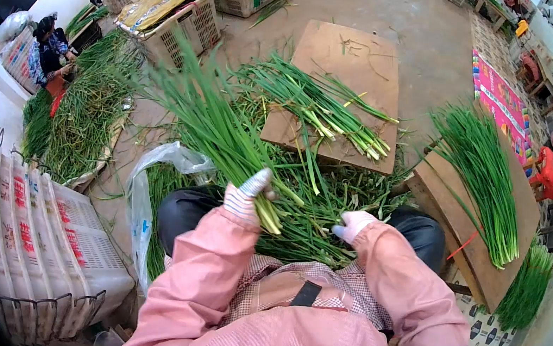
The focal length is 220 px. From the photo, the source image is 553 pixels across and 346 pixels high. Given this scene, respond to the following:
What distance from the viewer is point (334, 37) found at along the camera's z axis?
0.621 meters

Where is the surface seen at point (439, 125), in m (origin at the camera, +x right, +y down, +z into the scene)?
(0.433, -0.121, 0.448)

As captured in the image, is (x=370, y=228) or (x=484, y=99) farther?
(x=484, y=99)

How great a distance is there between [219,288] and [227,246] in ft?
0.231

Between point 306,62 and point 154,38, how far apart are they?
76.7 centimetres

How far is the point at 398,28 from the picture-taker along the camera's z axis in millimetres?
1088

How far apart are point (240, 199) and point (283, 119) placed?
0.289 m

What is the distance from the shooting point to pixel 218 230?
31.1 cm

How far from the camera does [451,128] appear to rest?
0.448 metres

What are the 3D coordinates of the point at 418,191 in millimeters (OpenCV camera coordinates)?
(380, 54, 490)

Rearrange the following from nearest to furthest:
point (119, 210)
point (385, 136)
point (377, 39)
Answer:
point (385, 136)
point (377, 39)
point (119, 210)

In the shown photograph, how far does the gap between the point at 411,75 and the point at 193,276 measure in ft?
4.426

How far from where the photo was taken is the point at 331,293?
34.1 cm

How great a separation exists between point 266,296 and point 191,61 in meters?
1.148

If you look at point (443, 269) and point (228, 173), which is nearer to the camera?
point (228, 173)

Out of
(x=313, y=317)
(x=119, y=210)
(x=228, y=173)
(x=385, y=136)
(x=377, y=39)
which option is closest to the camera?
(x=313, y=317)

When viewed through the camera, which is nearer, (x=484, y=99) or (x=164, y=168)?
(x=164, y=168)

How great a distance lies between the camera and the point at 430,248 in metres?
0.360

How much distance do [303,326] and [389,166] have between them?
1.362 feet

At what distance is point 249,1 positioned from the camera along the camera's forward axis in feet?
3.383

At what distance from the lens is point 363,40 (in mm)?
615

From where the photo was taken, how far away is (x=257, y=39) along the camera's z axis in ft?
3.590

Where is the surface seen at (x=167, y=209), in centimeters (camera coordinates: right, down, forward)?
(-21.7, 7.4, 38.9)
